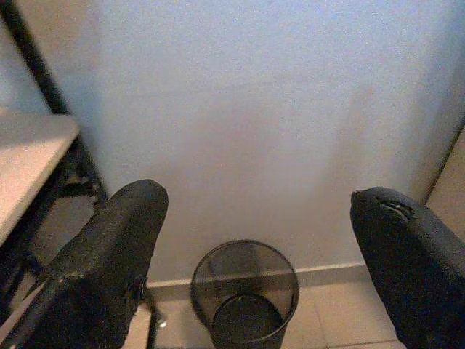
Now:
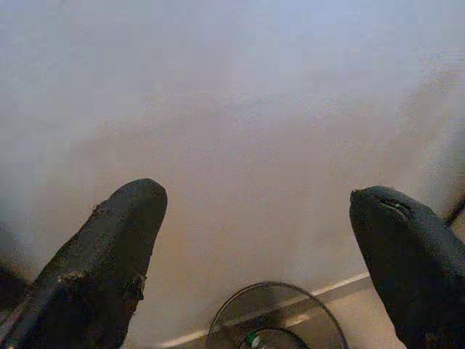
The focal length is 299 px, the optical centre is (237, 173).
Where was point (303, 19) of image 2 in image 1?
[265, 43]
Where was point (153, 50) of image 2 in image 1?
[187, 49]
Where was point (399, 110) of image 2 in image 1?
[336, 107]
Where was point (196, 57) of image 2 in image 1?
[208, 55]
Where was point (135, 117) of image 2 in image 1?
[174, 82]
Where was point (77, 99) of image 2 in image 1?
[148, 68]
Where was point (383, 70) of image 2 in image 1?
[319, 78]
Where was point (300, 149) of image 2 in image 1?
[269, 122]
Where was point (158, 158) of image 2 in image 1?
[182, 108]
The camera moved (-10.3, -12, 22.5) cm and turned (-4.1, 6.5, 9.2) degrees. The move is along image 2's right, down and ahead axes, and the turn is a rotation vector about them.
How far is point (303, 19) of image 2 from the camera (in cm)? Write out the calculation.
In image 1: (265, 43)
Lens distortion: small
Without the rotation = (265, 43) rotated by (4.1, -6.5, -9.2) degrees = (208, 17)
Parallax in x = 208 − 303 = -95 px
Pixels from centre = 208 − 237 = -29 px
Depth = (focal length × move right − pixels from centre × move ahead) ÷ parallax = (299 × (-10.3) − (-29) × 22.5) ÷ (-95) = (-3079.7 − (-652.5)) ÷ (-95) = -2427.2 ÷ (-95) = 25.5 cm
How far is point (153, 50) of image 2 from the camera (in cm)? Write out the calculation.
In image 1: (187, 49)
Lens distortion: small
Without the rotation = (187, 49) rotated by (4.1, -6.5, -9.2) degrees = (127, 32)
Parallax in x = 127 − 153 = -26 px
Pixels from centre = 127 − 237 = -110 px
Depth = (focal length × move right − pixels from centre × move ahead) ÷ parallax = (299 × (-10.3) − (-110) × 22.5) ÷ (-26) = (-3079.7 − (-2475)) ÷ (-26) = -604.7 ÷ (-26) = 23.3 cm
